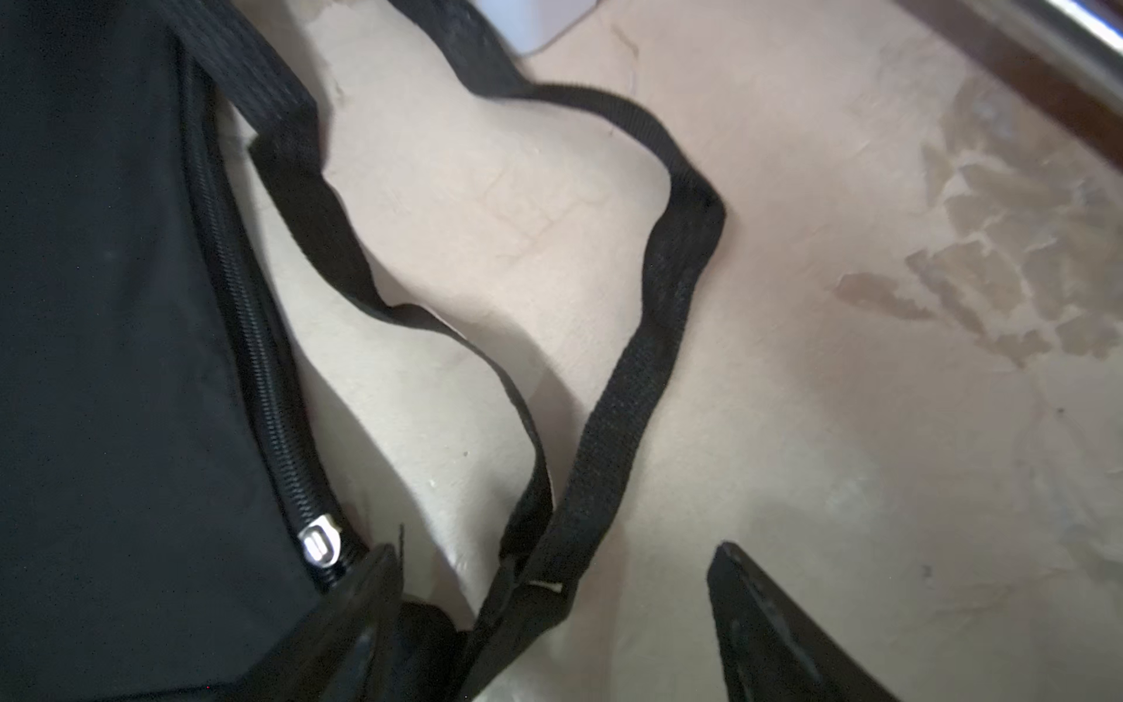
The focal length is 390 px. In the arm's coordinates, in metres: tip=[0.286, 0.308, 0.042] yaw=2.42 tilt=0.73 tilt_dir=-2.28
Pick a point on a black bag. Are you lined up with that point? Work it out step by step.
Black bag: at (181, 542)
Spot straight below the gripper: (558, 552)
Error right in the picture ≈ -0.112 m
Error up in the picture ≈ 0.000 m
Picture right, in the arm's axes = (cos(yaw), sin(yaw)) = (cos(2.42), sin(2.42)) = (-0.751, 0.661)
Picture up, in the arm's axes = (-sin(yaw), cos(yaw)) = (-0.661, -0.751)
Move = error right × picture right + error up × picture up = -0.112 × (-0.751, 0.661) + 0.000 × (-0.661, -0.751) = (0.084, -0.074) m
Goal = tip + move = (0.286, 0.308) + (0.084, -0.074) = (0.370, 0.234) m
Length of the move = √(0.084² + (-0.074)²) = 0.112 m
Lined up (within 0.02 m)? 0.112 ≥ 0.02, so no
